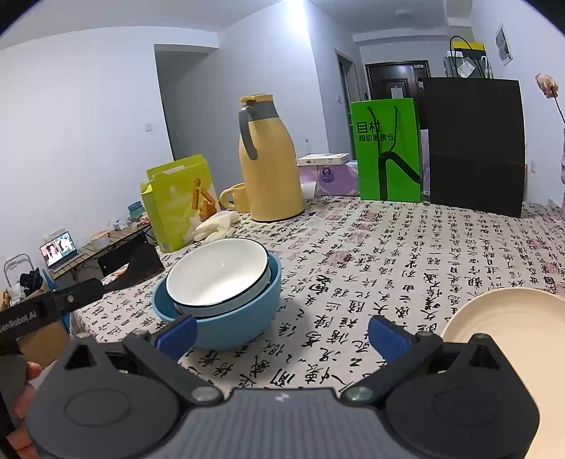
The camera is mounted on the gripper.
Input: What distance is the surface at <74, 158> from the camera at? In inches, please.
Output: ~69.4 in
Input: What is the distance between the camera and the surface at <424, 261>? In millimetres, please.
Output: ~379 mm
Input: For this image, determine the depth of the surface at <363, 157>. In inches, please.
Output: ~26.2 in
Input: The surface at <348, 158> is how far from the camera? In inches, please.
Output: ~30.1 in
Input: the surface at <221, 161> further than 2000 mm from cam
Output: yes
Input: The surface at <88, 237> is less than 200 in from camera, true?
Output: yes
